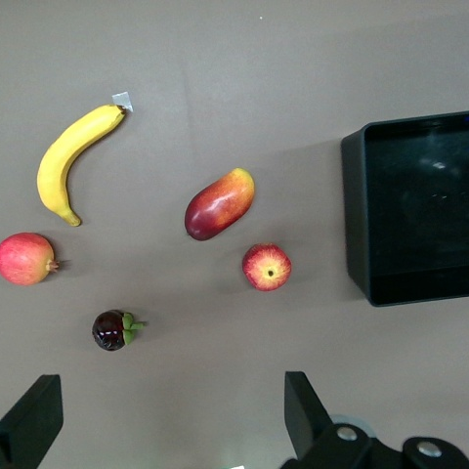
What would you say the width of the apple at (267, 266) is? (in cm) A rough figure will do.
~6 cm
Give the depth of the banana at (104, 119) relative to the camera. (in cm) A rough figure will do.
~52 cm
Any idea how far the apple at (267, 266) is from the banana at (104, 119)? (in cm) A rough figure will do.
~31 cm
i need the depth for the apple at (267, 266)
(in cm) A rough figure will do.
~54 cm
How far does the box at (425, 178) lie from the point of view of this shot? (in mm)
~567 mm
